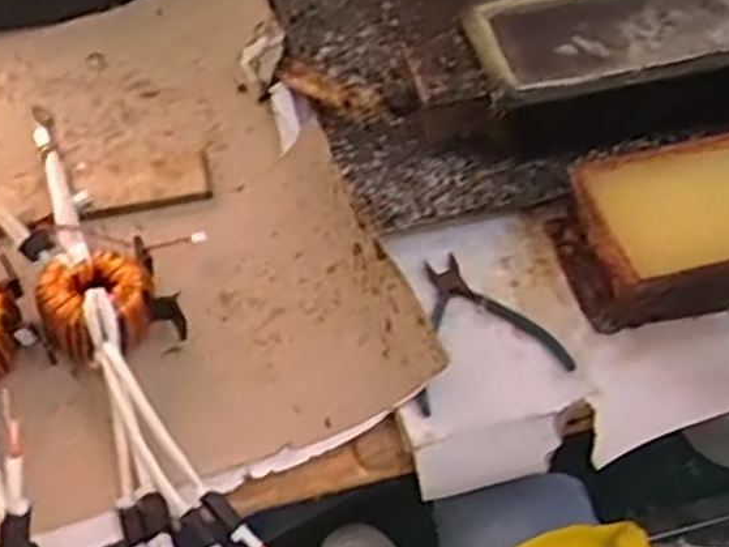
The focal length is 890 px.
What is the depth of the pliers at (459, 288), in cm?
72.8
